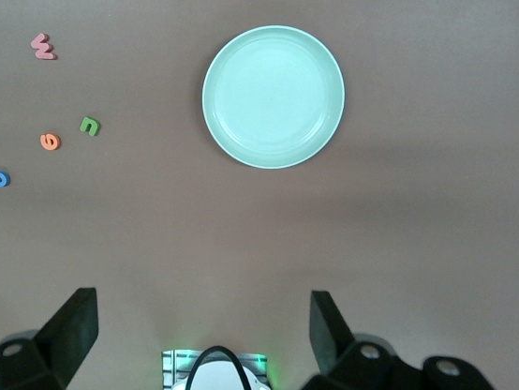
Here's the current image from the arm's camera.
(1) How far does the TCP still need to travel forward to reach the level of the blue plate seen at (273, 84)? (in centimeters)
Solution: The remaining forward travel before the fingers are even with the blue plate seen at (273, 84) is 37.5 cm.
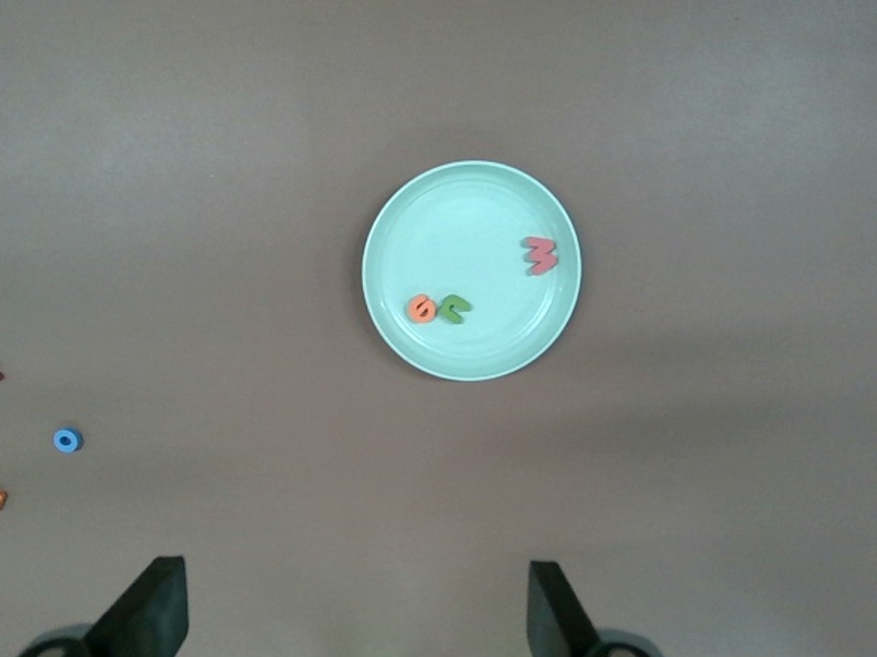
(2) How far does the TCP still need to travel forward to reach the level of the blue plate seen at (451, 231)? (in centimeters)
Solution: The remaining forward travel before the fingers are even with the blue plate seen at (451, 231) is 39.3 cm.
